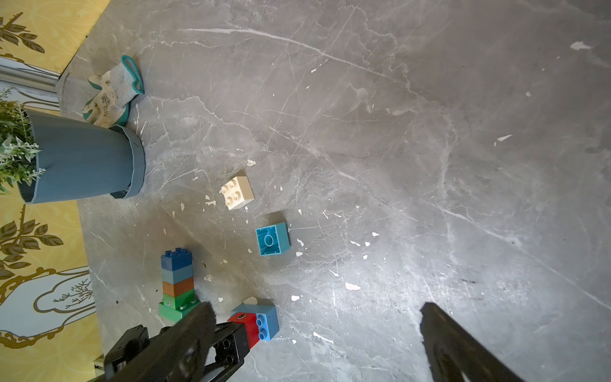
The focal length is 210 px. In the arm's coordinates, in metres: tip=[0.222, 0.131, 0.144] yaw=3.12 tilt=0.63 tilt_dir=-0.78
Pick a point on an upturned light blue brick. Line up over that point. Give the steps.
Upturned light blue brick: at (273, 238)
Spot straight below the gripper: (378, 239)
Error right in the picture ≈ -0.117 m
Error up in the picture ≈ -0.010 m
Picture right, in the arm's axes = (cos(yaw), sin(yaw)) = (cos(3.12), sin(3.12)) = (-1.000, 0.022)
Picture up, in the arm's axes = (-sin(yaw), cos(yaw)) = (-0.022, -1.000)
Move = error right · picture right + error up · picture up = -0.117 · (-1.000, 0.022) + (-0.010) · (-0.022, -1.000) = (0.117, 0.007) m
Target = tip + move = (0.222, 0.131) + (0.117, 0.007) = (0.339, 0.138) m
Length of the move = √(0.117² + 0.007²) = 0.117 m
Lined up to begin with (within 0.02 m)? 0.117 ≥ 0.02, so no
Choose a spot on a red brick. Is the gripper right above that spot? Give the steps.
Red brick: at (246, 322)
Spot straight below the gripper: (378, 239)
Error right in the picture ≈ -0.142 m
Error up in the picture ≈ -0.102 m
Picture right, in the arm's axes = (cos(yaw), sin(yaw)) = (cos(3.12), sin(3.12)) = (-1.000, 0.022)
Picture up, in the arm's axes = (-sin(yaw), cos(yaw)) = (-0.022, -1.000)
Move = error right · picture right + error up · picture up = -0.142 · (-1.000, 0.022) + (-0.102) · (-0.022, -1.000) = (0.144, 0.099) m
Target = tip + move = (0.222, 0.131) + (0.144, 0.099) = (0.366, 0.230) m
Length of the move = √(0.144² + 0.099²) = 0.175 m
Lined up (within 0.02 m)? 0.175 ≥ 0.02, so no
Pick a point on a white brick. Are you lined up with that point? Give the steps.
White brick: at (237, 193)
Spot straight below the gripper: (378, 239)
Error right in the picture ≈ -0.173 m
Error up in the picture ≈ 0.039 m
Picture right, in the arm's axes = (cos(yaw), sin(yaw)) = (cos(3.12), sin(3.12)) = (-1.000, 0.022)
Picture up, in the arm's axes = (-sin(yaw), cos(yaw)) = (-0.022, -1.000)
Move = error right · picture right + error up · picture up = -0.173 · (-1.000, 0.022) + 0.039 · (-0.022, -1.000) = (0.172, -0.043) m
Target = tip + move = (0.222, 0.131) + (0.172, -0.043) = (0.394, 0.088) m
Length of the move = √(0.172² + (-0.043)²) = 0.177 m
Lined up (within 0.02 m)? 0.177 ≥ 0.02, so no
